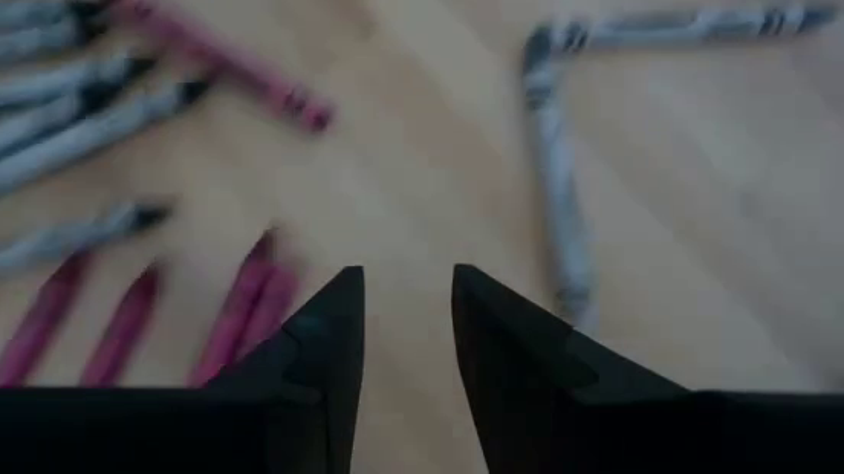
To back away from the magenta crayon located at 29,341, should the gripper move toward the right or left side of the image? right
If I rotate the picture 270 degrees clockwise, is the gripper below or above the grey-white crayon located at 107,127? above
Suppose a fan blew on the magenta crayon located at 29,341 from the side that faces away from the centre of the picture. Which way would it get pushed, right or left? right
